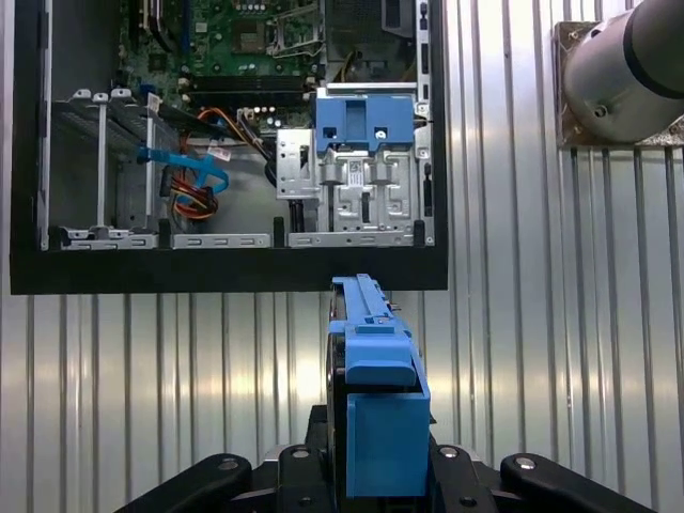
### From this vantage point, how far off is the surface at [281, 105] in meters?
0.501 m.

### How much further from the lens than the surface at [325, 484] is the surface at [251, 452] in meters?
0.411 m.

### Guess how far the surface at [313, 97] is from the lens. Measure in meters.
0.374 m.

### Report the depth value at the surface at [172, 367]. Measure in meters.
0.513 m.

